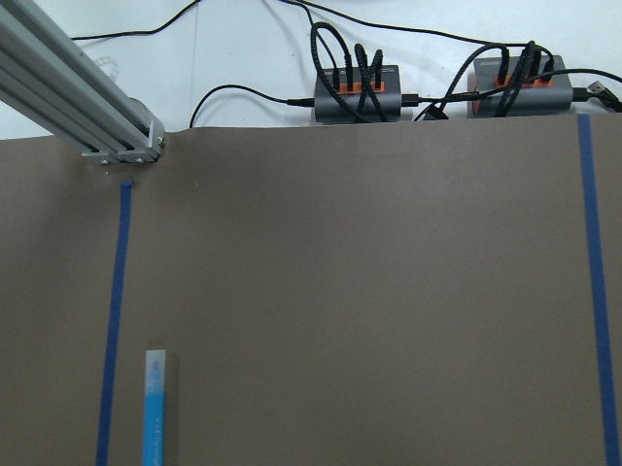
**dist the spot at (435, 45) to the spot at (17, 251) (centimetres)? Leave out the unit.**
49.6

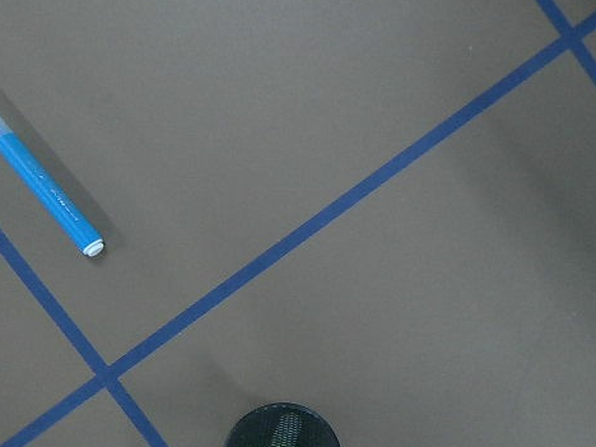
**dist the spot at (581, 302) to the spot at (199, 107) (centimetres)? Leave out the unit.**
29.7

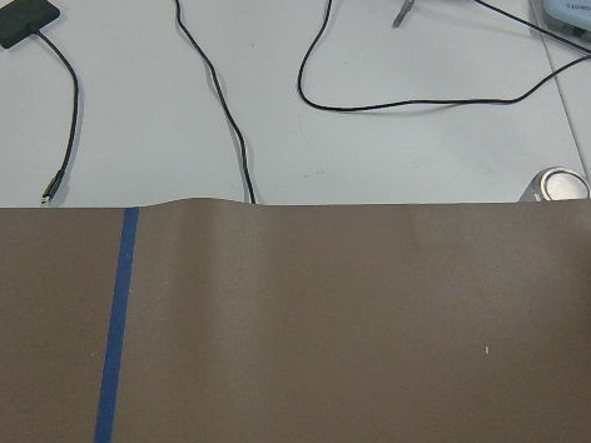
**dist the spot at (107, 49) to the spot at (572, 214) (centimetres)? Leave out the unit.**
49.7

